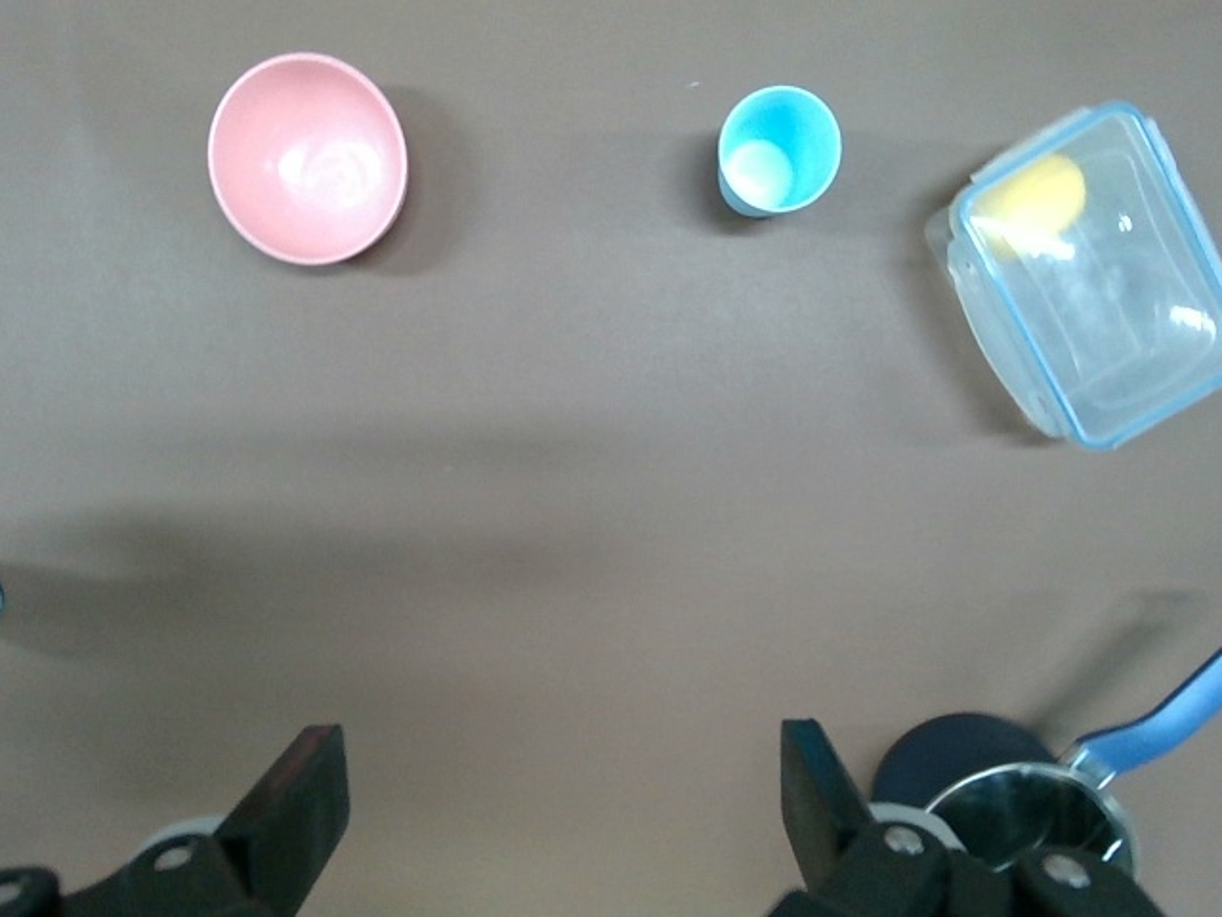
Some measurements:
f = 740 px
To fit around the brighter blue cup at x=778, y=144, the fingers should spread 3.3 in.
